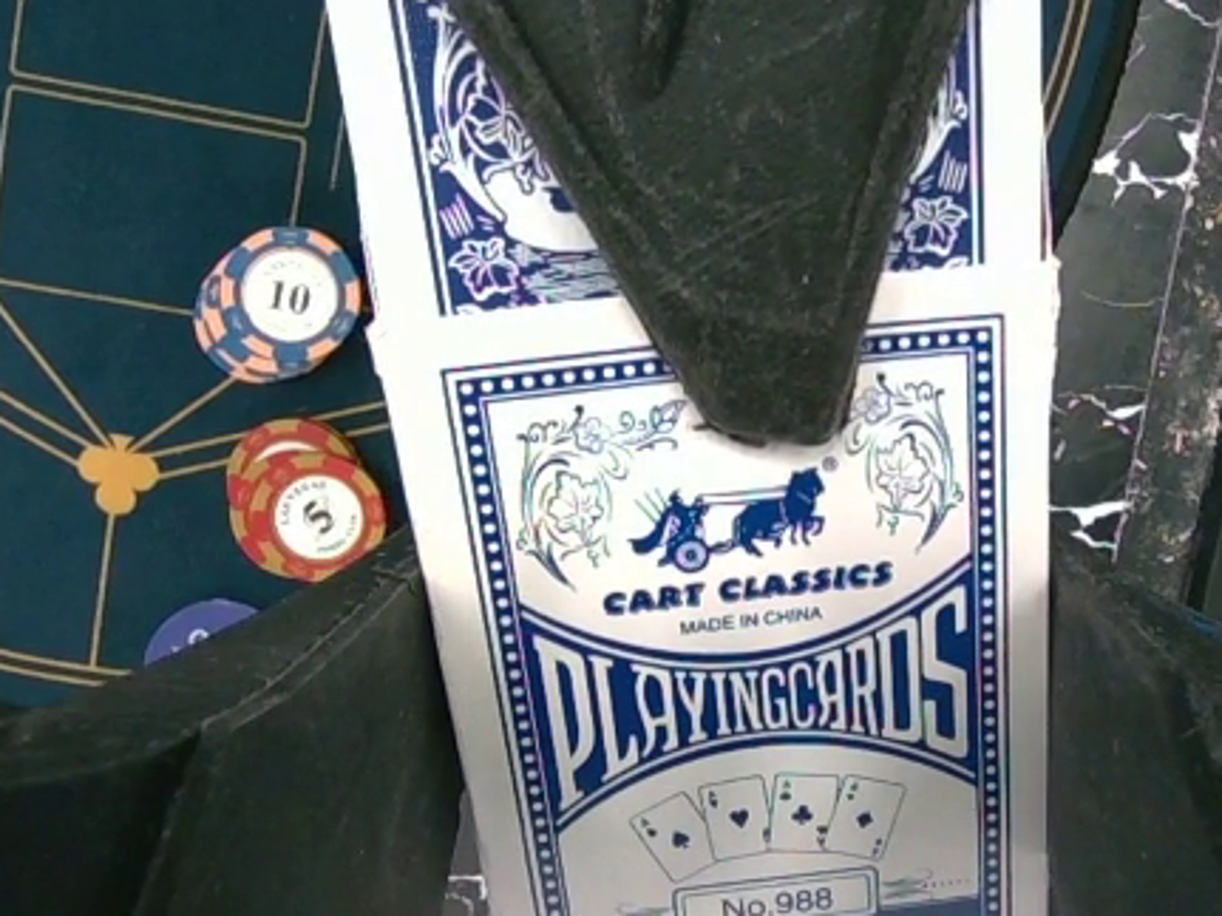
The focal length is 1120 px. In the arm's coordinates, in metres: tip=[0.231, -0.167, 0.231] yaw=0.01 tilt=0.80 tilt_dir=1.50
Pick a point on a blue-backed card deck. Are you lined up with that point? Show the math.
Blue-backed card deck: at (744, 670)
Going straight down, the gripper lands at: (750, 533)
Error right in the picture ~ -0.002 m
Error up in the picture ~ -0.009 m
Picture right, in the arm's axes = (cos(yaw), sin(yaw)) = (cos(0.01), sin(0.01)) = (1.000, 0.010)
Picture up, in the arm's axes = (-sin(yaw), cos(yaw)) = (-0.010, 1.000)
Move = error right * picture right + error up * picture up = -0.002 * (1.000, 0.010) + (-0.009) * (-0.010, 1.000) = (-0.002, -0.009) m
New position = tip + move = (0.231, -0.167) + (-0.002, -0.009) = (0.229, -0.176) m
Distance to move = sqrt((-0.002)**2 + (-0.009)**2) = 0.009 m
Lined up (within 0.02 m)? 0.009 < 0.02, so yes
